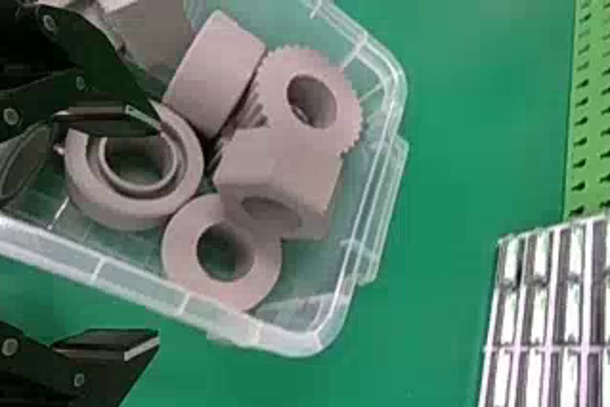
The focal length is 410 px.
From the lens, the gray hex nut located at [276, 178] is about 27.7cm away.
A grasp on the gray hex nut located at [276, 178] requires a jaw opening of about 8.6cm.
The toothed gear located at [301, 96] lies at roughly 39.0cm from the camera.
